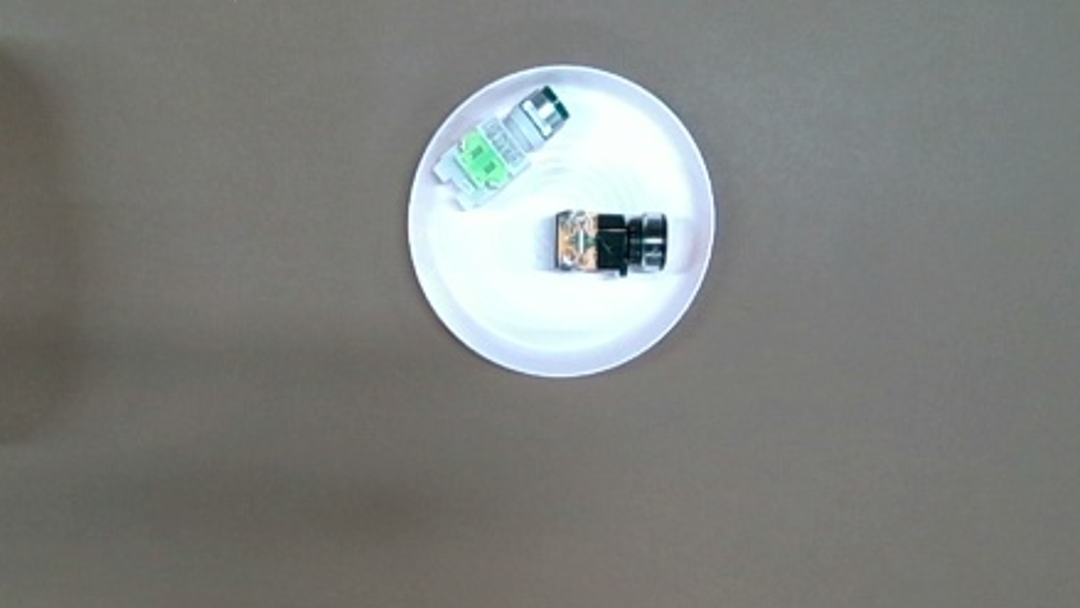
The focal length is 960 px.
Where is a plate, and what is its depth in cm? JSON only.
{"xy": [623, 158], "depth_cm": 57.8}
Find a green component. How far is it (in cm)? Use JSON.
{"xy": [480, 161], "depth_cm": 55.5}
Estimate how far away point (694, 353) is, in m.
0.60
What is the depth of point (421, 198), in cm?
57.7
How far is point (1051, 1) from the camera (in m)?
0.55
